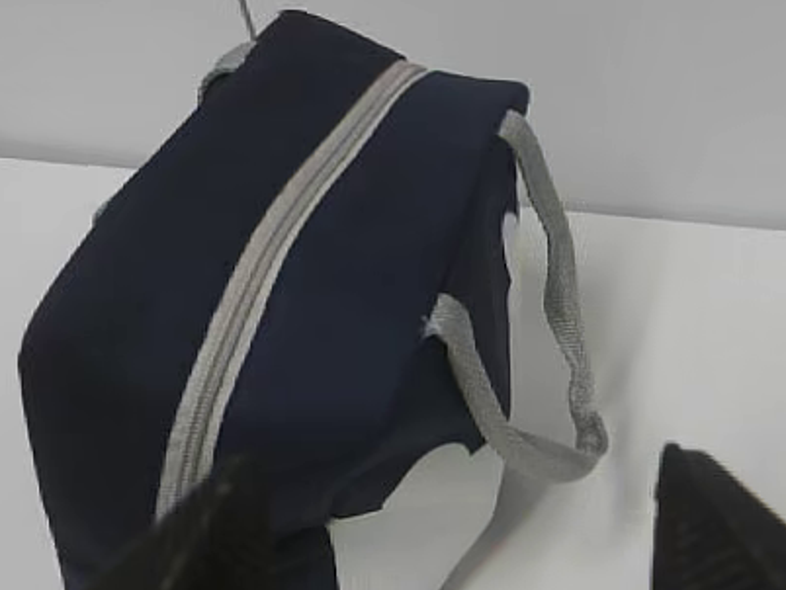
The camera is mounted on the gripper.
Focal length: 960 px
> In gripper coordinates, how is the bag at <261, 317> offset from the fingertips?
0.060 meters left, 0.053 meters down and 0.183 meters forward
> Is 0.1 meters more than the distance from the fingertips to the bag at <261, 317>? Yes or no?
No
